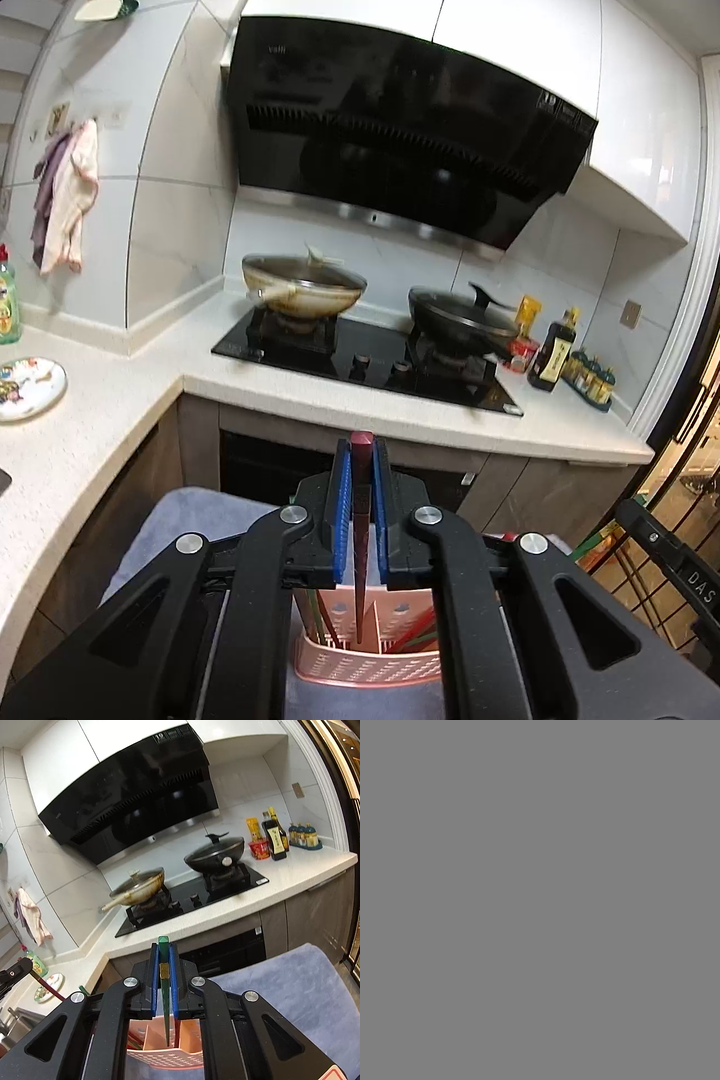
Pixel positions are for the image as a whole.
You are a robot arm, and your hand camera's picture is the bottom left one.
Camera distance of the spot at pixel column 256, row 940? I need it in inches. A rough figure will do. 26 inches
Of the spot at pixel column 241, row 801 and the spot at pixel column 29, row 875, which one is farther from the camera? The spot at pixel column 241, row 801
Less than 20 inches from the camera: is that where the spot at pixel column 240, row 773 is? No
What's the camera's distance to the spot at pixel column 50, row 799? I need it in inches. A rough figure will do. 23 inches
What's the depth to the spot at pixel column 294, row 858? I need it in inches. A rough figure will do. 30 inches
